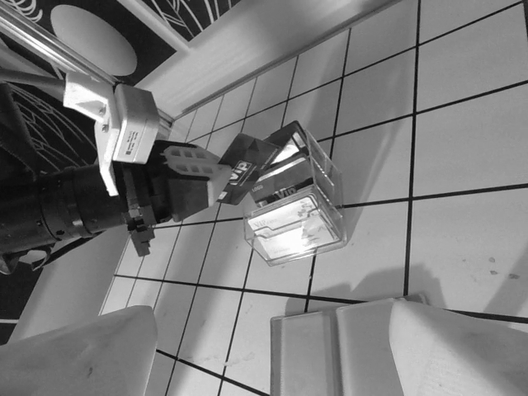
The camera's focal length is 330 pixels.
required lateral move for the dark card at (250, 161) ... left
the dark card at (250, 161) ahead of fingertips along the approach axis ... 22.9 centimetres
